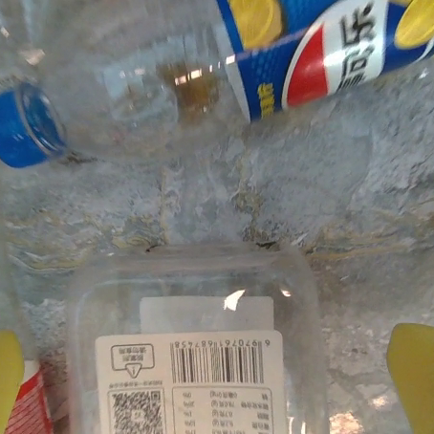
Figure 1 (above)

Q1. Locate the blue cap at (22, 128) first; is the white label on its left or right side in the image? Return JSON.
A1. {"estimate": "right"}

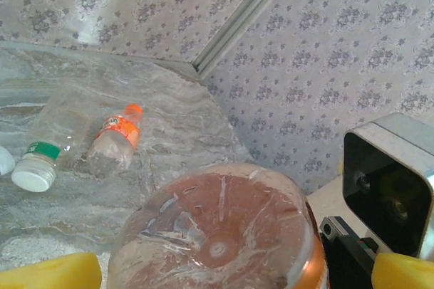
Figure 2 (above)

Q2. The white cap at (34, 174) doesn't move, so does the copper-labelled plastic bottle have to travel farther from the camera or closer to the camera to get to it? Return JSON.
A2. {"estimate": "farther"}

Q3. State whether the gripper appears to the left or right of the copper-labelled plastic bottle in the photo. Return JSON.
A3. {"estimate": "right"}

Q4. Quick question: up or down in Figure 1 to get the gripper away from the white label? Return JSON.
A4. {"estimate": "up"}

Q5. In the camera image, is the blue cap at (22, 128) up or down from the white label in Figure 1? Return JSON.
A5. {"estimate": "up"}

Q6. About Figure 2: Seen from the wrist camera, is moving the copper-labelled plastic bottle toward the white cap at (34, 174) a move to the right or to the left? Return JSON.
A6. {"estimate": "left"}

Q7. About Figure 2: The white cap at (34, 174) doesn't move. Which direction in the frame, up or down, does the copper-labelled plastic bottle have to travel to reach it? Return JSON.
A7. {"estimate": "up"}

